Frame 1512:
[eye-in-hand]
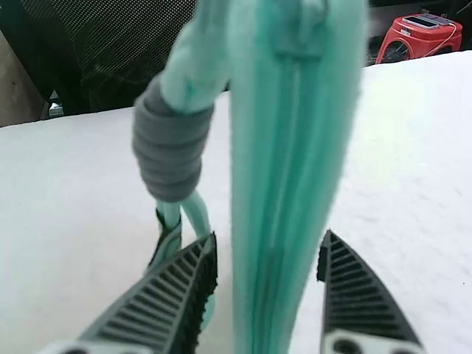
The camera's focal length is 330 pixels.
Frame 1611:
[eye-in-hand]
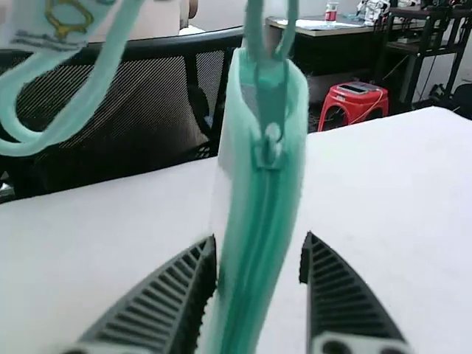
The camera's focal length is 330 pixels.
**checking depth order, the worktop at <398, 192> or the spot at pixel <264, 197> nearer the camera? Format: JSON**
{"result": "spot at pixel <264, 197>"}

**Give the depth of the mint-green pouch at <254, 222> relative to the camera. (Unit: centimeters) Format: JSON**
{"result_cm": 10.2}

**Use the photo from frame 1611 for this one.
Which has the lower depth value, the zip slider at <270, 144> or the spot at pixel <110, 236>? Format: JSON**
{"result": "zip slider at <270, 144>"}

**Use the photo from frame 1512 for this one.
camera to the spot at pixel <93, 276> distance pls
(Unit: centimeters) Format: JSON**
{"result_cm": 26.7}

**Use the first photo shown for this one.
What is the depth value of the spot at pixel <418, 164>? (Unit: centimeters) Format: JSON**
{"result_cm": 31.6}

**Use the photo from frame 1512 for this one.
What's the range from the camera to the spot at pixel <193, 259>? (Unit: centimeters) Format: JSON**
{"result_cm": 11.1}

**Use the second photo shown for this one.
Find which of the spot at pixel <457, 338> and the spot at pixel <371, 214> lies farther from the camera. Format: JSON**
{"result": "spot at pixel <371, 214>"}

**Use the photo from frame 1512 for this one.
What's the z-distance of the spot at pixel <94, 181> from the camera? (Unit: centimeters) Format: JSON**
{"result_cm": 35.2}

